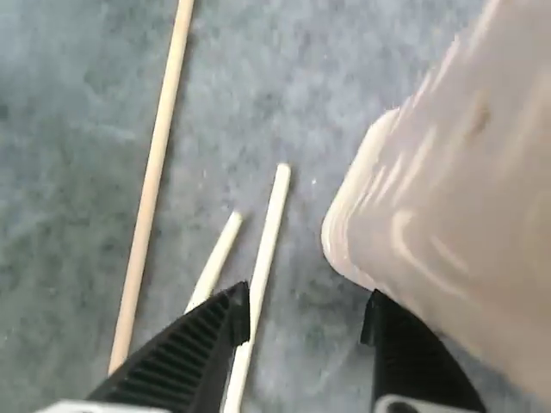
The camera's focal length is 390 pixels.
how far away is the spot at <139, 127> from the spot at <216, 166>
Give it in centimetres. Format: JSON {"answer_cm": 3.8}
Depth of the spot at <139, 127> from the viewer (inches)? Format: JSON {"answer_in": 6.5}
